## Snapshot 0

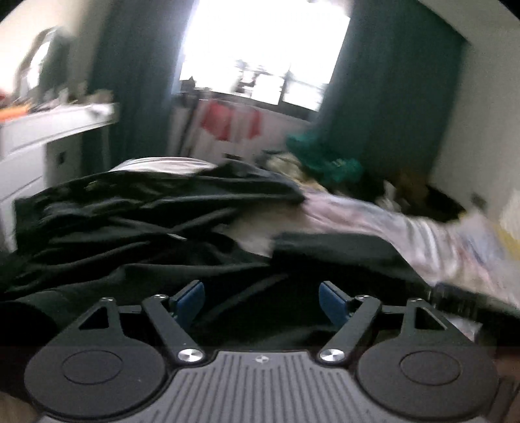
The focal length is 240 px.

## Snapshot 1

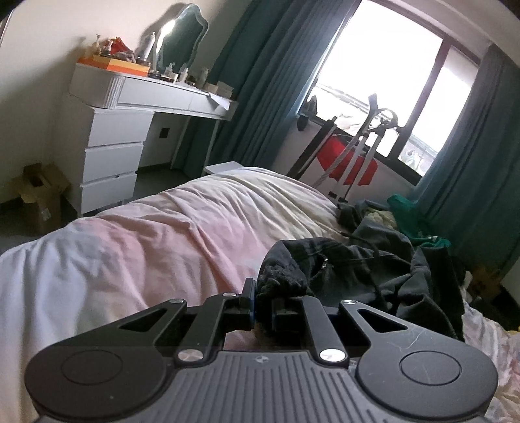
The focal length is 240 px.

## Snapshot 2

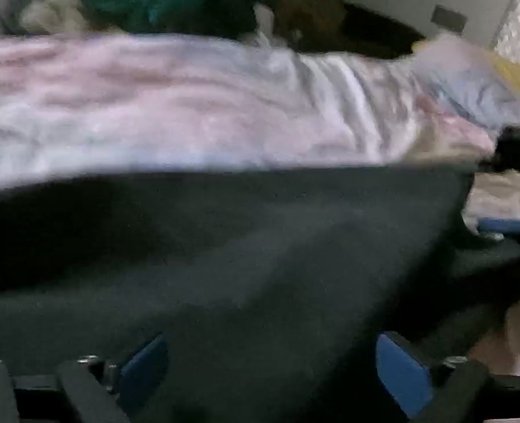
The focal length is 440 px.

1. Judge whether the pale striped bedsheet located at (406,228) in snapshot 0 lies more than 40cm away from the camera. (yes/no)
yes
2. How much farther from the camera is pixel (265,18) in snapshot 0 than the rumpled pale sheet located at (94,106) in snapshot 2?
112cm
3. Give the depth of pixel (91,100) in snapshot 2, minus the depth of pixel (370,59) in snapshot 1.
-114cm
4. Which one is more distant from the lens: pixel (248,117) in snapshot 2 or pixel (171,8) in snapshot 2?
pixel (171,8) in snapshot 2
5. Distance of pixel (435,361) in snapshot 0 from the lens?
5cm
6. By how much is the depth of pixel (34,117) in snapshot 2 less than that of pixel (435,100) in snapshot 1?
112cm
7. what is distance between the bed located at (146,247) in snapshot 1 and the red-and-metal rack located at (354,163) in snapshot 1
134cm
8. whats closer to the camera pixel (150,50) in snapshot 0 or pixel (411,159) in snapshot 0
pixel (150,50) in snapshot 0
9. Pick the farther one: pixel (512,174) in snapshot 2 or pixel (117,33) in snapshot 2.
pixel (117,33) in snapshot 2
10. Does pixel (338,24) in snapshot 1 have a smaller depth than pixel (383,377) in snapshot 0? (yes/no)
no
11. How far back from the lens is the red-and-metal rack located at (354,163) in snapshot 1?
135cm
